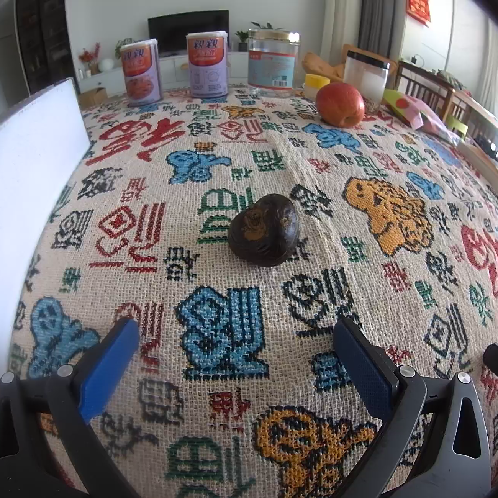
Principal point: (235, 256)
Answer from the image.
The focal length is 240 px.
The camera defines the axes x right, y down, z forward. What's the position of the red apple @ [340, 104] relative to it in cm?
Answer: (13.4, -18.7, 23.3)
